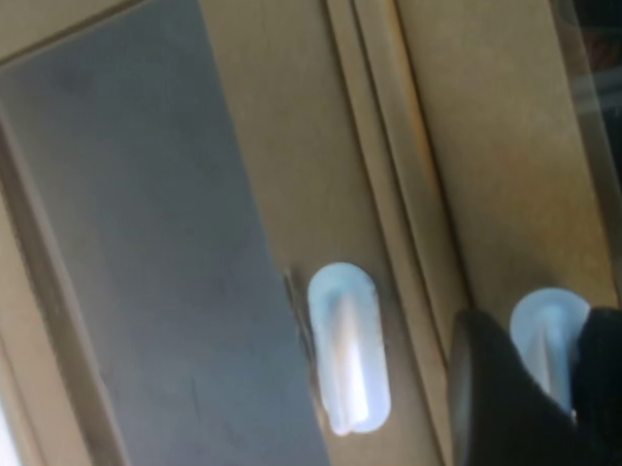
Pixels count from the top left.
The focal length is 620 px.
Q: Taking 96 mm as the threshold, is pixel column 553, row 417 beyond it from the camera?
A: no
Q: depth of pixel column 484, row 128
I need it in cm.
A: approx. 11.8 cm
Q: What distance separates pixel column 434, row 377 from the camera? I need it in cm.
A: approx. 13.0 cm
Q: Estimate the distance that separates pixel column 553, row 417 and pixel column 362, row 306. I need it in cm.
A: approx. 6.3 cm
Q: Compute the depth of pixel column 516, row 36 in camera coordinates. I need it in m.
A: approx. 0.113 m
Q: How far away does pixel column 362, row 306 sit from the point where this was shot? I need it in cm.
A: approx. 13.0 cm
